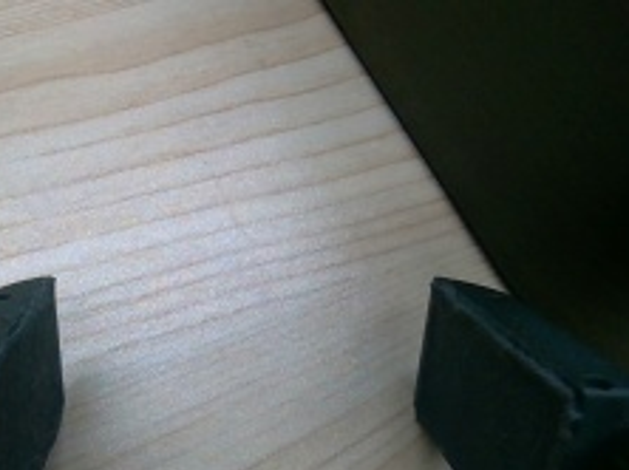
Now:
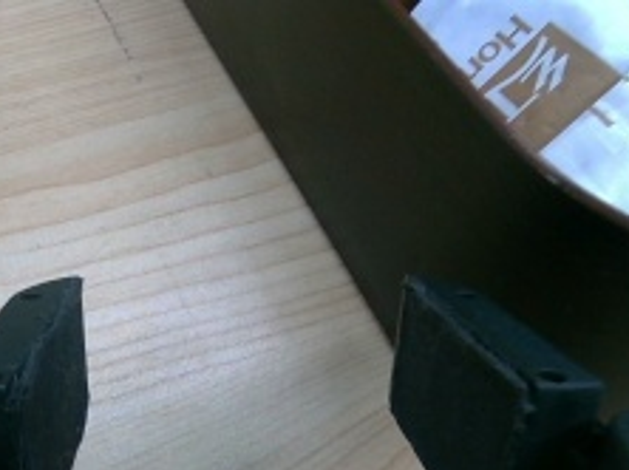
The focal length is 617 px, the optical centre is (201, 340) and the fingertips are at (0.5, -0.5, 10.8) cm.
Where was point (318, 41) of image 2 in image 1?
out of view
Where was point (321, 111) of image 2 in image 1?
out of view
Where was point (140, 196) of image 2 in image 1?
[178, 90]
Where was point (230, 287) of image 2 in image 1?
[293, 203]
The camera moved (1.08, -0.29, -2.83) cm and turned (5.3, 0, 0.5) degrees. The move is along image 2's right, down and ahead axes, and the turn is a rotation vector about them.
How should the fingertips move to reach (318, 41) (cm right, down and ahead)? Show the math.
In image 1: out of view, so can't triangulate
Depth ≈ 13.3 cm
Right of the camera = (x - centre x) × depth / focal length = (318 - 201) × 13.3 / 617 = 2.5 cm
Down from the camera = (y - centre y) × depth / focal length = (41 - 340) × 13.3 / 617 = -6.4 cm
Offset = (right, down, depth) - fingertips = (2.5, -6.4, 13.3) - (0.5, -0.5, 10.8) = (2.0, -5.9, 2.5) cm
Would the fingertips close on that exact spot? no
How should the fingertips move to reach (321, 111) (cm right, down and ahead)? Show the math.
In image 1: out of view, so can't triangulate
Depth ≈ 14.2 cm
Right of the camera = (x - centre x) × depth / focal length = (321 - 201) × 14.2 / 617 = 2.8 cm
Down from the camera = (y - centre y) × depth / focal length = (111 - 340) × 14.2 / 617 = -5.3 cm
Offset = (right, down, depth) - fingertips = (2.8, -5.3, 14.2) - (0.5, -0.5, 10.8) = (2.3, -4.8, 3.4) cm
Would the fingertips close on that exact spot? no
